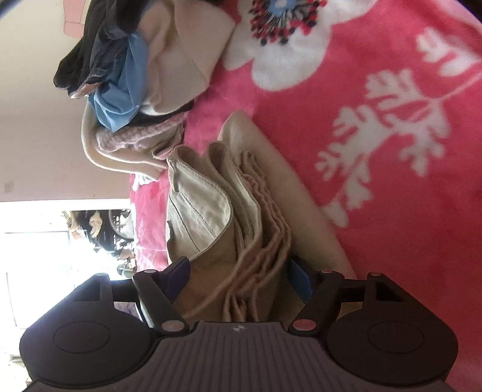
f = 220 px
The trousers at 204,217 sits 17.9 cm from the camera.
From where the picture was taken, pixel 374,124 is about 11.6 cm away.
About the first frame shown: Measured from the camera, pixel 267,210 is 14.5 cm away.
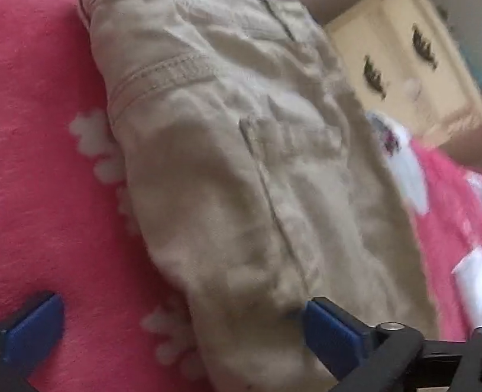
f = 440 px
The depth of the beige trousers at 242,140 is 16.6 cm.
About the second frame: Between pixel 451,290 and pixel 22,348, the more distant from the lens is pixel 451,290.
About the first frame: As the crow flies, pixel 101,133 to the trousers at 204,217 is 30.6 cm.
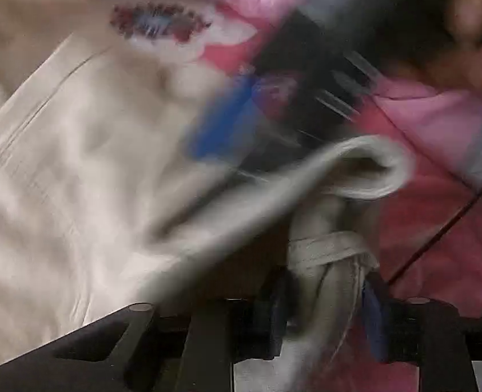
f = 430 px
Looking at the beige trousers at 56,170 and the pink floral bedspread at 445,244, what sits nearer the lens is the beige trousers.
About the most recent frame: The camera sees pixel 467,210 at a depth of 31.8 cm.
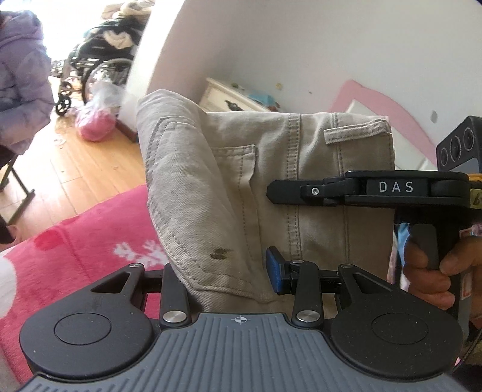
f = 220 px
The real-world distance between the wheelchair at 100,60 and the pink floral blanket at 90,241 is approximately 150.4 cm.
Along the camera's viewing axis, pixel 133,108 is 126.5 cm out.
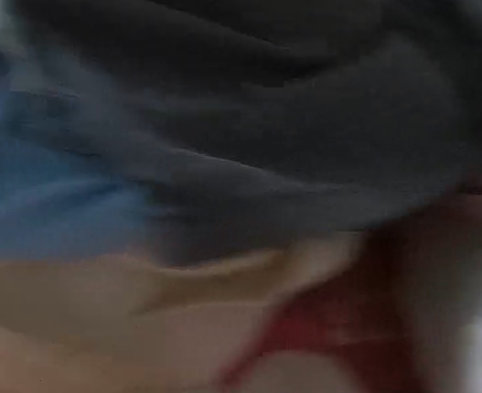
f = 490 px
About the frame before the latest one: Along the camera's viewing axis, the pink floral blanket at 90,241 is 24.5 cm out.
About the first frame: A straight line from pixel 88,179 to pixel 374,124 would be 181.6 cm long.
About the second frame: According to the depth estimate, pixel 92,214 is 16.3 cm from the camera.
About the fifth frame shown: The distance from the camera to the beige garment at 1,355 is 22.6 cm.
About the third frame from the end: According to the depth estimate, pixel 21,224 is 22.2 cm from the camera.
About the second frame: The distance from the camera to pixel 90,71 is 18.4 cm.
